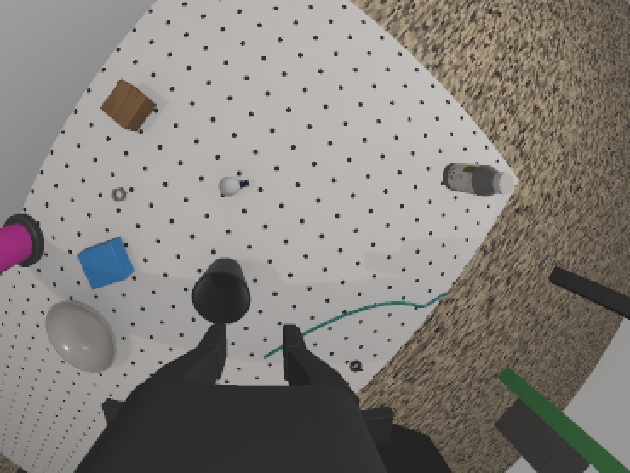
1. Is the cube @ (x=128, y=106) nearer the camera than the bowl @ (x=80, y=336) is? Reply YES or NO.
YES
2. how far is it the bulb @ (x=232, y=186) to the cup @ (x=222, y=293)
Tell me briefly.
15.7cm or so.
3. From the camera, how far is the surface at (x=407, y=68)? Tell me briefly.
Maybe 43.3cm.
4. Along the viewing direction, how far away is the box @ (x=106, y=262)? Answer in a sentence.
I'd estimate 37.4cm.
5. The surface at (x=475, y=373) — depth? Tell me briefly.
197.3cm.
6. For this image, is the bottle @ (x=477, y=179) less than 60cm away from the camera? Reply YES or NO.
YES
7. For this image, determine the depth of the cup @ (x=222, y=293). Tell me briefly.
44.0cm from the camera.
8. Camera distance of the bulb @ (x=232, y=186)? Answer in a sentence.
It's roughly 39.9cm from the lens.
